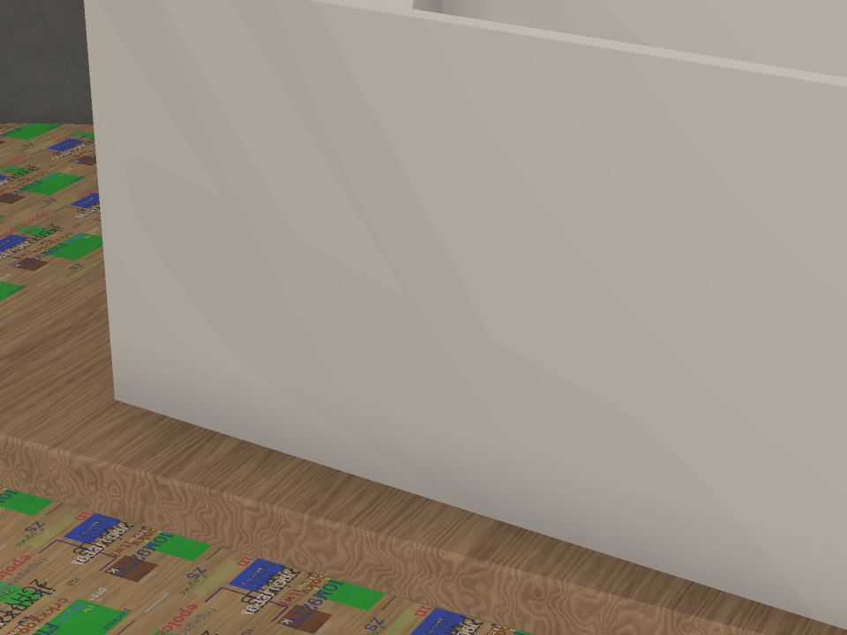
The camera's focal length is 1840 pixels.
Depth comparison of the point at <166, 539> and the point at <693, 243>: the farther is the point at <166, 539>.
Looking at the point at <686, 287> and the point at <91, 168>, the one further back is the point at <91, 168>.
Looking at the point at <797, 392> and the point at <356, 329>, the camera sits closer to the point at <797, 392>.
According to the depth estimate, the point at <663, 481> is 29.8 in from the camera.
